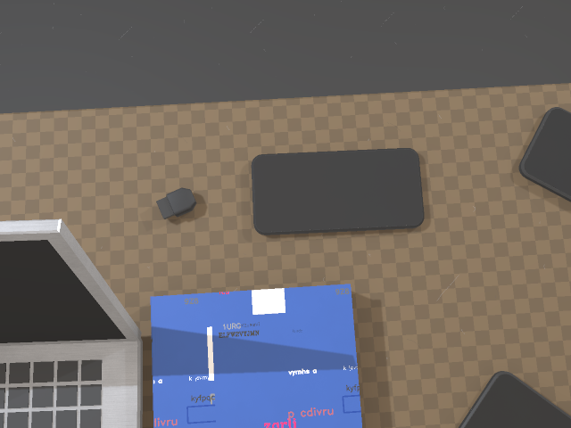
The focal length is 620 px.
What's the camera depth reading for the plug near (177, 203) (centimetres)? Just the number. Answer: 51.4
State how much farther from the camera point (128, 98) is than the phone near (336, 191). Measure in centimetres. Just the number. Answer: 89.5
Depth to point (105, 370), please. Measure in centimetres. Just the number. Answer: 49.1
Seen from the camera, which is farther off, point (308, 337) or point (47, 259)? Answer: point (308, 337)
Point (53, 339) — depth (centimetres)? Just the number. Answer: 48.1
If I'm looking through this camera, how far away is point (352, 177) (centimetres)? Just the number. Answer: 52.4
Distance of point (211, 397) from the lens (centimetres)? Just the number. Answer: 47.3
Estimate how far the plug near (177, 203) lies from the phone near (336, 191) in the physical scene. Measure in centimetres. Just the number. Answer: 13.4
